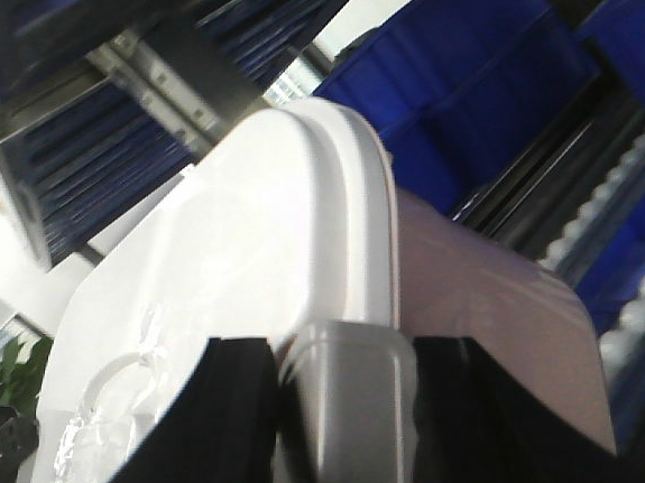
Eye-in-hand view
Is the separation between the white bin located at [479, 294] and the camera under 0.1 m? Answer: No.
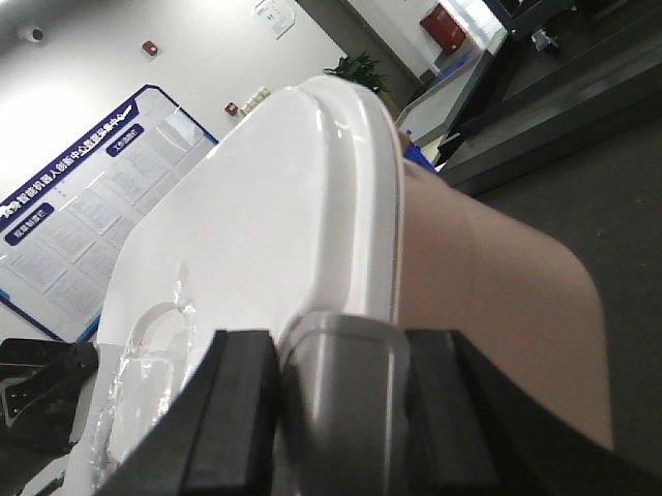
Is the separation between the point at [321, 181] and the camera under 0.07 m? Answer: No.
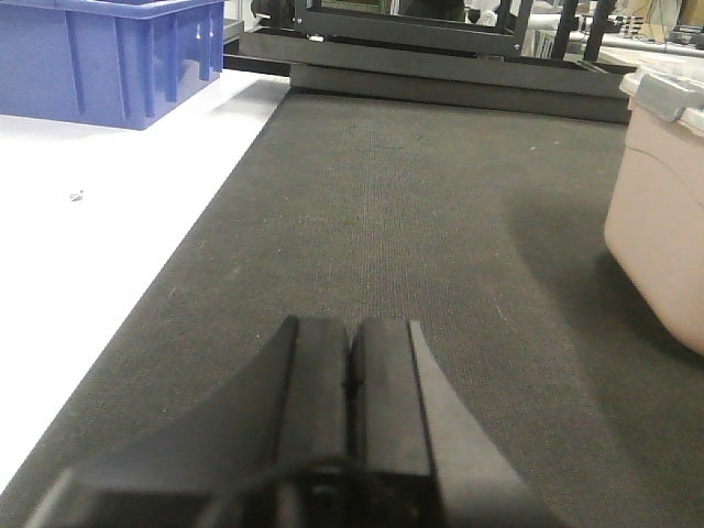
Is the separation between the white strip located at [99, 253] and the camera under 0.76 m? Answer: Yes.
